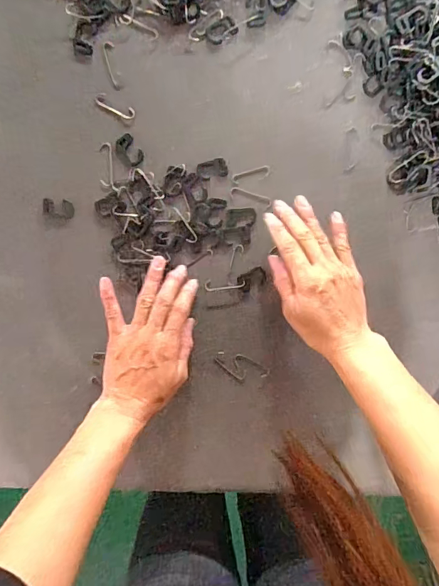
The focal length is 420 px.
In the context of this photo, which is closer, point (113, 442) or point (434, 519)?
point (434, 519)

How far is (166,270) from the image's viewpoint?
422 mm

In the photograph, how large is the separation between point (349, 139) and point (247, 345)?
0.24m

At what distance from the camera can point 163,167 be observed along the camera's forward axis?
16.71 inches

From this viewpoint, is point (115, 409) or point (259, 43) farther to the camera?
point (259, 43)

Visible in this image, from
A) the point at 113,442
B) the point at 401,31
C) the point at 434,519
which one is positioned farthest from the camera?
the point at 401,31

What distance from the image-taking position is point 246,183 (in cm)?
43.2

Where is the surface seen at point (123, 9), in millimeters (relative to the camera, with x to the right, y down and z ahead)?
(-93, -275, 409)

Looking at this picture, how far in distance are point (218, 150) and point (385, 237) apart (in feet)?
0.64

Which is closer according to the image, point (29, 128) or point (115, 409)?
point (115, 409)

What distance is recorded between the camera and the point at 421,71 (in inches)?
16.05

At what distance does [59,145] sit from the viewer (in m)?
0.42

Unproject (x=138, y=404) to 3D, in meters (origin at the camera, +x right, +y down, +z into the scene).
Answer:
(-0.074, 0.102, 0.385)

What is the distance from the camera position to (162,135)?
0.42 metres

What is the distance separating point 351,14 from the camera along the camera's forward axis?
0.42m

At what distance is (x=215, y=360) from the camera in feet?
1.48

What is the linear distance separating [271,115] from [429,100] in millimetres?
152

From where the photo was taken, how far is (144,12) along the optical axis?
410mm

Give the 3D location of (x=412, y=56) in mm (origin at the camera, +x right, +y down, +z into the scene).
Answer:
(189, -231, 413)

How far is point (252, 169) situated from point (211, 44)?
12.5cm

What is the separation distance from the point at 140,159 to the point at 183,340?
18.7 cm

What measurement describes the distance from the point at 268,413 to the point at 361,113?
328 millimetres

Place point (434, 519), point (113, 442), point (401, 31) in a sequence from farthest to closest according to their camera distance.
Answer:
point (401, 31), point (113, 442), point (434, 519)
